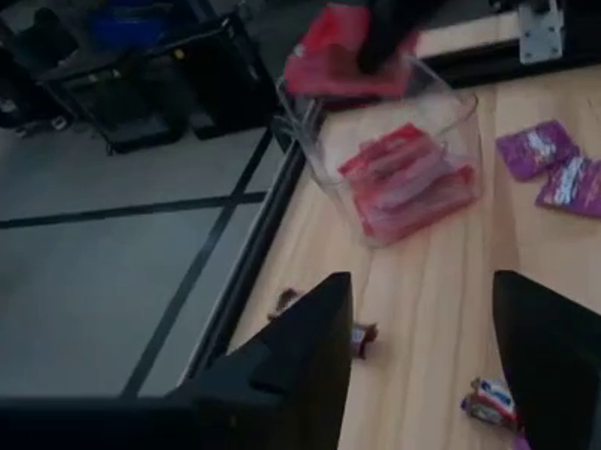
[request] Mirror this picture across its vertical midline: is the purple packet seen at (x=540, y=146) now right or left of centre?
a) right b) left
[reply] b
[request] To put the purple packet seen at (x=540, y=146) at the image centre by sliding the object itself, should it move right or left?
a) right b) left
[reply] b
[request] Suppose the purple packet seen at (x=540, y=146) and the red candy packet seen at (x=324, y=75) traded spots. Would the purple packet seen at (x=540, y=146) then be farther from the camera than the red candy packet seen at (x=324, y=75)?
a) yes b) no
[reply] b
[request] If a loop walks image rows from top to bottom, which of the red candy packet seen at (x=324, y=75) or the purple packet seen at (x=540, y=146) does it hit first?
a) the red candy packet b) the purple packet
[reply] a
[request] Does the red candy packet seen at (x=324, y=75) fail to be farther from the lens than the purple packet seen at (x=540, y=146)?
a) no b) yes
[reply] b
